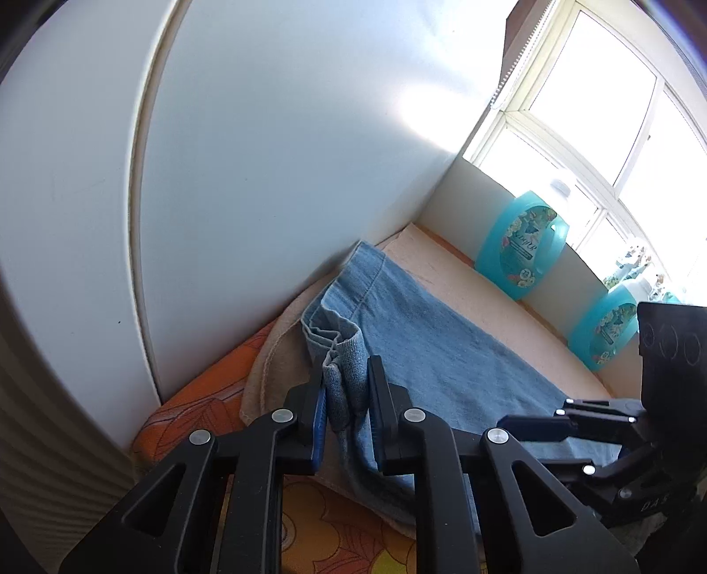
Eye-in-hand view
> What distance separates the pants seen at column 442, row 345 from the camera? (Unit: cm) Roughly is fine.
23
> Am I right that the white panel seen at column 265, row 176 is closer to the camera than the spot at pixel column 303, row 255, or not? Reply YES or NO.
YES
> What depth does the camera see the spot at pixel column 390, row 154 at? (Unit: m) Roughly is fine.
0.20
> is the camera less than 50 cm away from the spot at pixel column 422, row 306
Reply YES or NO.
YES
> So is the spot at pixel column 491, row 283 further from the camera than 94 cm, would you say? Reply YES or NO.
NO
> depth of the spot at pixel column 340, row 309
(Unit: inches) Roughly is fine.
8
